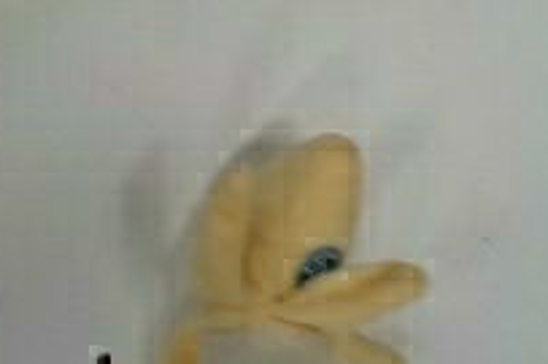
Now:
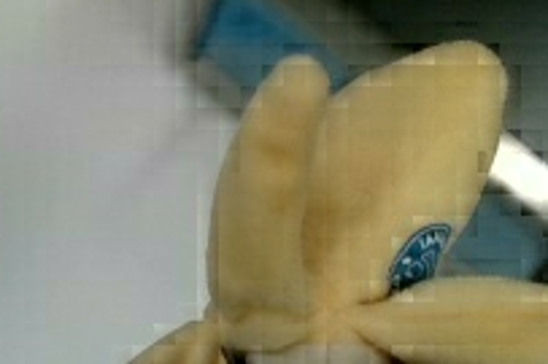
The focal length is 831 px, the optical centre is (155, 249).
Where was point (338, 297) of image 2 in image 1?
moved
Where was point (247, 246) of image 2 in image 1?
moved
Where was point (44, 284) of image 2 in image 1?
out of view
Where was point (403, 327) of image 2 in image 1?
moved
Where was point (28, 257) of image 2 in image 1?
out of view
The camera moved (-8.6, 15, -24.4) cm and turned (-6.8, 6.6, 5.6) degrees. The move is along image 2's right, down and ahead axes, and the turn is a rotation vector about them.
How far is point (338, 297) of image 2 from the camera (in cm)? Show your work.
Match in image 1: it moved, so can't triangulate
Depth ~ 15.3 cm
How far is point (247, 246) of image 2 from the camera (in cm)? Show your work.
Match in image 1: it moved, so can't triangulate
Depth ~ 15.4 cm
